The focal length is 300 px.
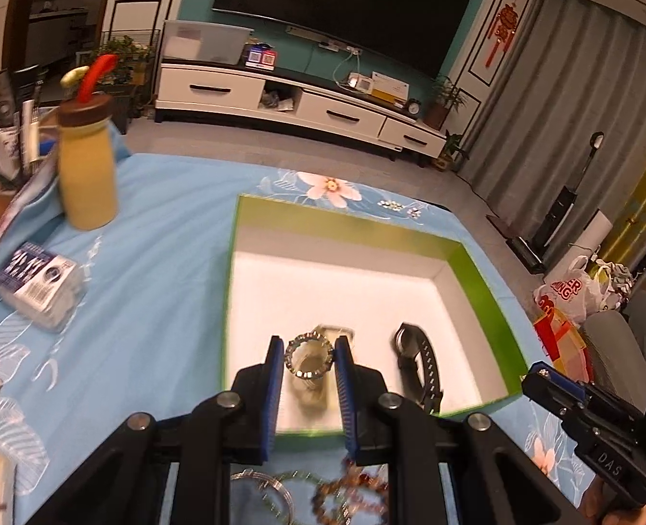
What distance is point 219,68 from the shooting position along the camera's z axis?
1274 mm

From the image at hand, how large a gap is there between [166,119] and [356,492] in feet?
6.198

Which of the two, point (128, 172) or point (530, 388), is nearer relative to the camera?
point (530, 388)

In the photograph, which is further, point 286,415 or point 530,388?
point 286,415

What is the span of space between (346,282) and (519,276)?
5.757 feet

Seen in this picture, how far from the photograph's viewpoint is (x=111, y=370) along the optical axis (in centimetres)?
16.9

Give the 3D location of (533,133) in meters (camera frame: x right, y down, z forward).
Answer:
(1.731, -1.058, 1.794)

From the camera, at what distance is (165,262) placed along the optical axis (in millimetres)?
259

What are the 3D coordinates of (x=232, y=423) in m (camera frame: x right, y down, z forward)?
(-0.024, 0.044, 0.069)

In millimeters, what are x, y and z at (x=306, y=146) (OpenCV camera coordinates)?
(-94, -717, 1733)

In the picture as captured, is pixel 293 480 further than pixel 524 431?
No

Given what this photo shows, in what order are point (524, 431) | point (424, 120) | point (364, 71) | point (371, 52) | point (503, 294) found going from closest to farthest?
point (524, 431)
point (503, 294)
point (371, 52)
point (364, 71)
point (424, 120)

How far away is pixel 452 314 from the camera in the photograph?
345 millimetres

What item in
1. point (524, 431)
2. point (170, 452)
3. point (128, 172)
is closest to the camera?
point (170, 452)

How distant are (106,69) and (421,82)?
7.652 feet

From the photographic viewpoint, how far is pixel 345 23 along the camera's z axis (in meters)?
1.440

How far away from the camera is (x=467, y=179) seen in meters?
2.494

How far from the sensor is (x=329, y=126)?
69.15 inches

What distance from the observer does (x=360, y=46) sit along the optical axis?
1585 millimetres

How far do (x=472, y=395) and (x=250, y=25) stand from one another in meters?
2.048

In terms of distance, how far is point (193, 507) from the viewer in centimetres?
3.7

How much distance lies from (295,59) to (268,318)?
195.6 centimetres

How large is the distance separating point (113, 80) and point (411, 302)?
74.27 inches
